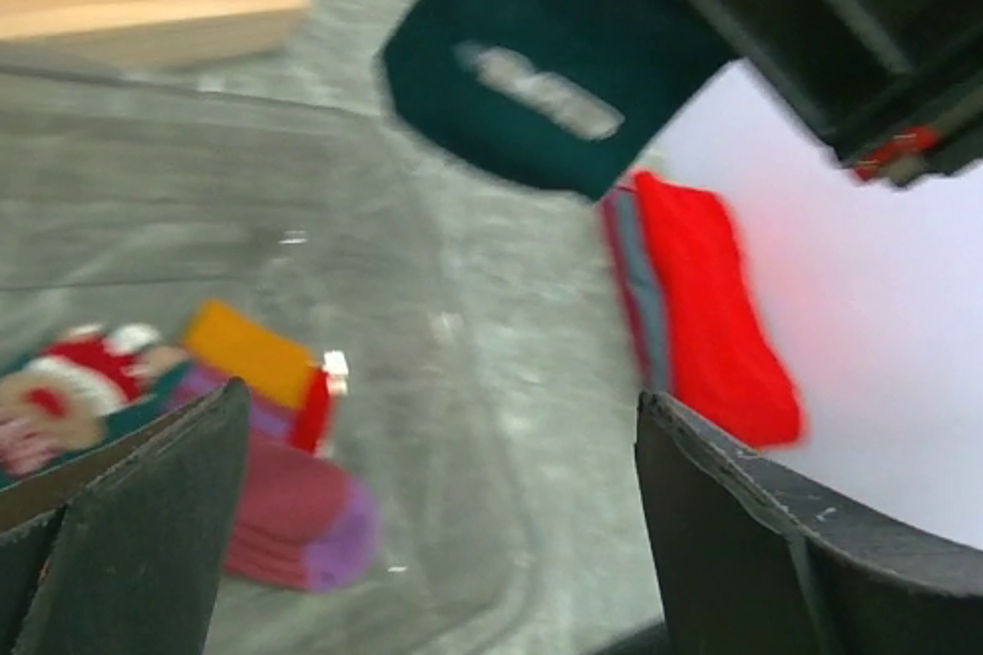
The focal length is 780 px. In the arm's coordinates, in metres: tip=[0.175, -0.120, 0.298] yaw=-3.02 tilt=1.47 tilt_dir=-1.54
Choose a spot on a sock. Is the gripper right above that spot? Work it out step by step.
Sock: pixel (92, 387)
Going straight down, the gripper lands at: (1, 606)
Offset right in the picture: about -0.001 m
Offset up in the picture: about 0.090 m
Picture right, in the arm's axes = (cos(yaw), sin(yaw)) = (cos(-3.02), sin(-3.02)) = (-0.993, -0.121)
Picture up, in the arm's axes = (-sin(yaw), cos(yaw)) = (0.121, -0.993)
Move = offset right * picture right + offset up * picture up = -0.001 * (-0.993, -0.121) + 0.090 * (0.121, -0.993) = (0.012, -0.089) m
Target = tip + move = (0.175, -0.120) + (0.012, -0.089) = (0.187, -0.209) m
Distance to move = sqrt(0.012^2 + (-0.089)^2) = 0.090 m
Lined up (within 0.02 m)? 0.090 >= 0.02, so no
